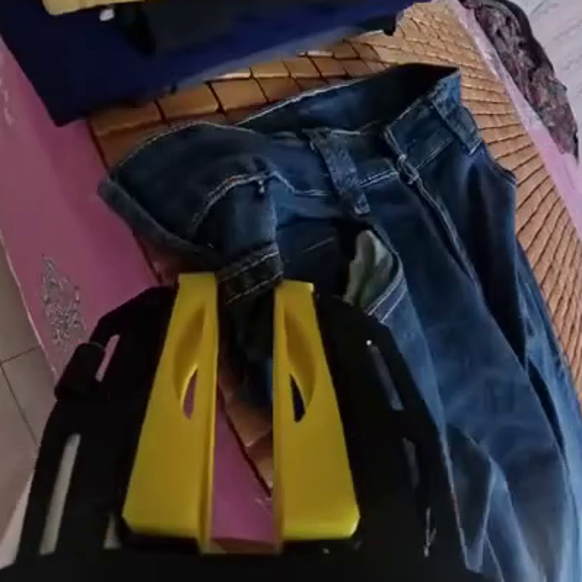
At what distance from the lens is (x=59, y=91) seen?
17.7cm

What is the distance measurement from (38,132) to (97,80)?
86mm

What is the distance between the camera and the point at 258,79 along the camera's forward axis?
0.302 metres

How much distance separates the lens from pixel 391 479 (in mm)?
70

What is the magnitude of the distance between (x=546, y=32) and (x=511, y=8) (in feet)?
2.831

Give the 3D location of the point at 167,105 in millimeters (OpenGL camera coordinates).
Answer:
(-79, 120, -241)

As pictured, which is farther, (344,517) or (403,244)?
(403,244)

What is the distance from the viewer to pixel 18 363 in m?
0.647

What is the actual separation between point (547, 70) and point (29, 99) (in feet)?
4.772

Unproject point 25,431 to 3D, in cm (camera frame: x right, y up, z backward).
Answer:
(-47.7, -26.2, -62.6)

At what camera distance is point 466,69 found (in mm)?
707

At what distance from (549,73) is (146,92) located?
1.407 m

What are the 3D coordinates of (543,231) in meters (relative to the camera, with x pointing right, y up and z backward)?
(0.465, 0.104, -0.673)

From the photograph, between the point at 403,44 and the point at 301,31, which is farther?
the point at 403,44

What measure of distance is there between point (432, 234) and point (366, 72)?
0.221 metres

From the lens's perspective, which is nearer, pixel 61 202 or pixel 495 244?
pixel 61 202

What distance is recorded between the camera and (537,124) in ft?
3.321

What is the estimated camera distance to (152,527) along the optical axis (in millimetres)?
59

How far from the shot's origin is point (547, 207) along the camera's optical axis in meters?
0.758

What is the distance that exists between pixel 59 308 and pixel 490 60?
3.666ft

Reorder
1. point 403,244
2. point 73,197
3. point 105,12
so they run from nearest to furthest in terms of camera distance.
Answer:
point 105,12, point 73,197, point 403,244

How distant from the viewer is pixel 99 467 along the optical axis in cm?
6.6

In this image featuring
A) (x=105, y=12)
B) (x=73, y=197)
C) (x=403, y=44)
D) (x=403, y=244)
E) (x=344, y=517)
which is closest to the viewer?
(x=344, y=517)
